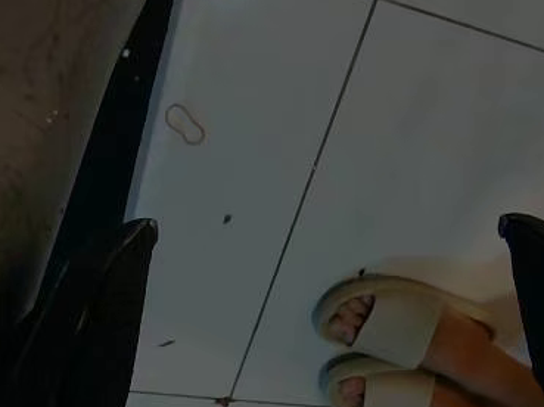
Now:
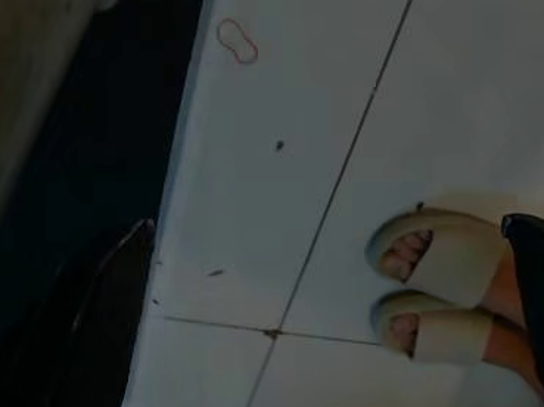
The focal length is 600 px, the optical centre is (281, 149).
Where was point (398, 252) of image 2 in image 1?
[343, 318]
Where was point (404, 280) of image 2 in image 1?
[350, 344]
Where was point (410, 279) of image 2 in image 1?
[355, 343]
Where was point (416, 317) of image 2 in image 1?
[363, 380]
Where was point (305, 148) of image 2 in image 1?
[252, 221]
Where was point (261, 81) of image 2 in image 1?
[208, 160]
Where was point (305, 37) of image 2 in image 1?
[249, 119]
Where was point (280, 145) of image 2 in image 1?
[228, 218]
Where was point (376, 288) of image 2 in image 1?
[324, 353]
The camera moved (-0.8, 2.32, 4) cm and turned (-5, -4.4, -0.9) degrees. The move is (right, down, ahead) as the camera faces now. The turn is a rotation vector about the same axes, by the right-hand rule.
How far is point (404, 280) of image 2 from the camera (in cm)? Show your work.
In image 1: (350, 344)
Lens distortion: small
Corrected for the turn = (350, 344) rotated by (5, 4.4, 0.9) degrees = (392, 291)
Shift in x = 392 - 404 = -12 px
Pixels from centre = 392 - 281 = 111 px
Depth = (focal length × move right - pixels from centre × move ahead) / shift = (600 × (-0.8) - 111 × 4) / (-12) = (-480 - 444) / (-12) = -924 / (-12) = 77.0 cm
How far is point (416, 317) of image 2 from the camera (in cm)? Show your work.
In image 1: (363, 380)
Lens distortion: small
Corrected for the turn = (363, 380) rotated by (5, 4.4, 0.9) degrees = (404, 326)
Shift in x = 404 - 416 = -12 px
Pixels from centre = 404 - 281 = 123 px
Depth = (focal length × move right - pixels from centre × move ahead) / shift = (600 × (-0.8) - 123 × 4) / (-12) = (-480 - 492) / (-12) = -972 / (-12) = 81.0 cm
